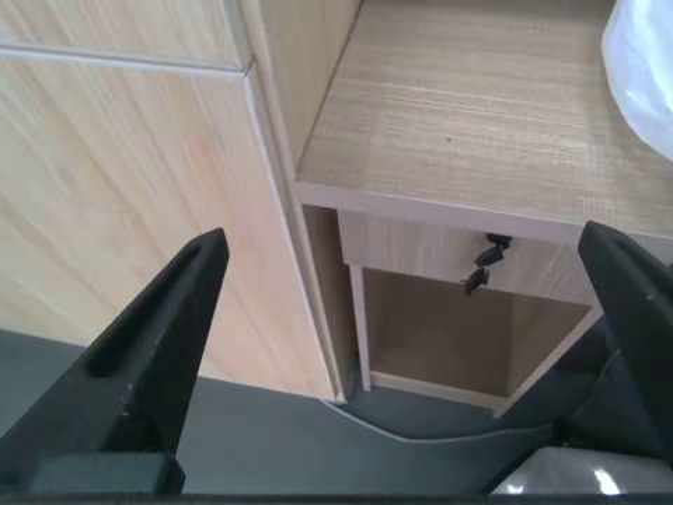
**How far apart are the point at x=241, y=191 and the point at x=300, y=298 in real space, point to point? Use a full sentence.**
The point at x=241, y=191 and the point at x=300, y=298 are 18.9 cm apart.

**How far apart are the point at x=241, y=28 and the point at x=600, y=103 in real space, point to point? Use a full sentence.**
The point at x=241, y=28 and the point at x=600, y=103 are 32.7 cm apart.

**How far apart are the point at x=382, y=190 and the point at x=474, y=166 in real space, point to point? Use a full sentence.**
The point at x=382, y=190 and the point at x=474, y=166 are 8.1 cm apart.

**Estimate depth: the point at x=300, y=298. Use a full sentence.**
The range from the camera to the point at x=300, y=298 is 53.3 cm.

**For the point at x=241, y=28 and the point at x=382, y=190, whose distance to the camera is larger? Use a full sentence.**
Depth comparison of the point at x=241, y=28 and the point at x=382, y=190: the farther is the point at x=382, y=190.

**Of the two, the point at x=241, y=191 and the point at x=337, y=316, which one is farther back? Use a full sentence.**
When the point at x=241, y=191 and the point at x=337, y=316 are compared by camera distance, the farther is the point at x=337, y=316.

